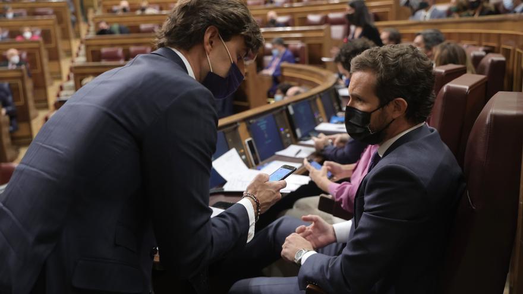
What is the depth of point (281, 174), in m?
1.076
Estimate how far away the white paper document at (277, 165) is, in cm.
175.8
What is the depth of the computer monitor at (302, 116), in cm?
227.1
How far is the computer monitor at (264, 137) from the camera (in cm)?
195.7
